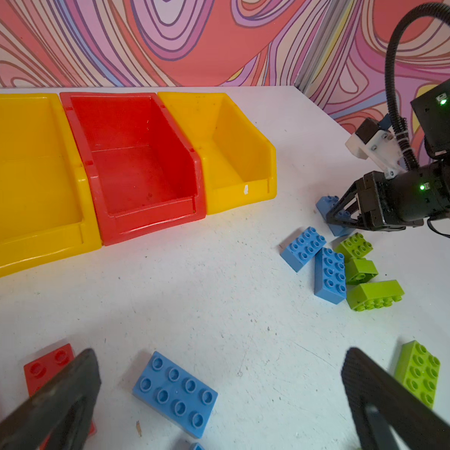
gripper close to the blue lego brick at <169, 389>: should it move right or left to back off?
a. left b. right
-> b
Would a 0.04 metres forward shift leave the gripper's fingertips short of the blue lego brick at <169, 389>?
a. Yes b. No
-> a
